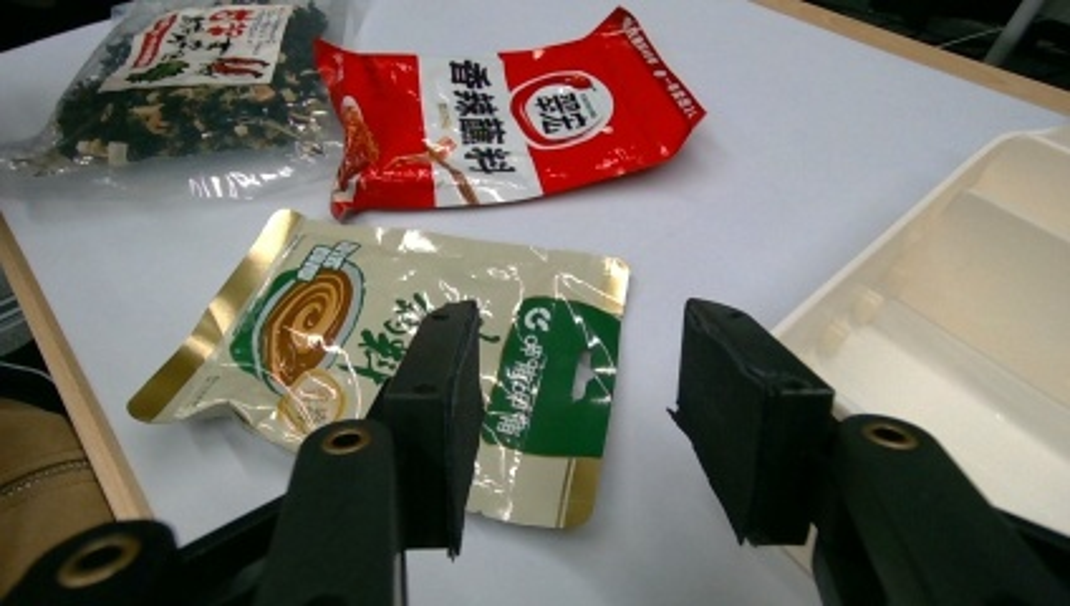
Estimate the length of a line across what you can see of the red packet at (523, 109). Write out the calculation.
Real span ≈ 19.6 cm
Edges: (347, 129), (689, 91)
Apparent span = √((689 - 347)² + (129 - 91)²) = 344 px
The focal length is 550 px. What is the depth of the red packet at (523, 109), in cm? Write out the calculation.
Depth = focal length · real span / apparent span = 550 · 19.6 / 344 = 31.3 cm
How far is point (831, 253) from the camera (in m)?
0.271
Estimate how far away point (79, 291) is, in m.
0.267
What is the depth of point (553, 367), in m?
0.227
